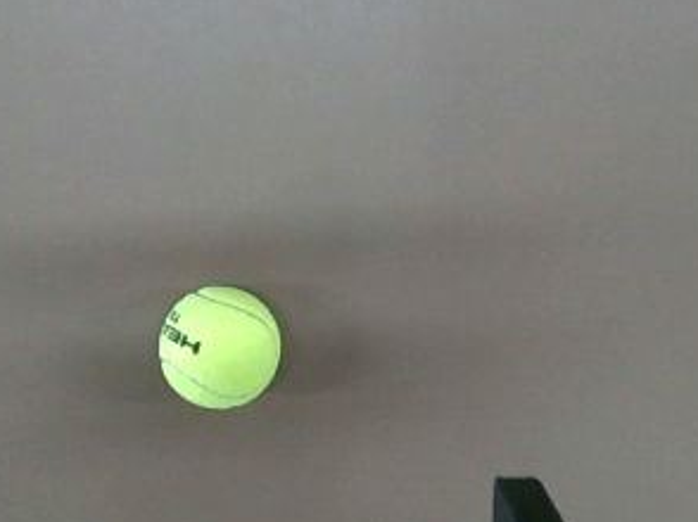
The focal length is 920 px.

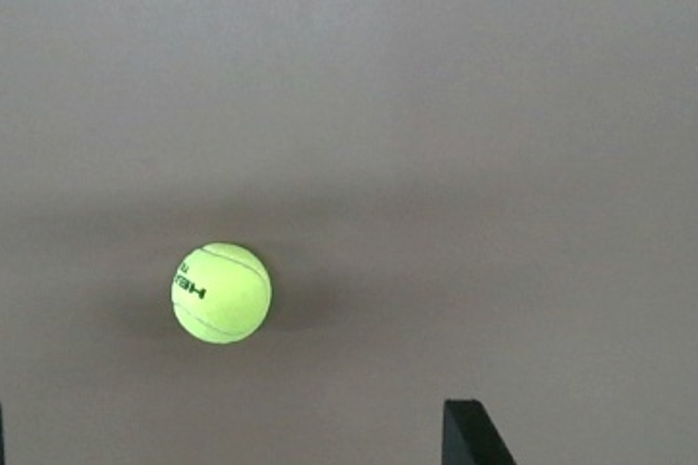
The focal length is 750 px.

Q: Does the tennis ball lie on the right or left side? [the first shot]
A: Left
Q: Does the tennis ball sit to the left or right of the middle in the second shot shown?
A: Left
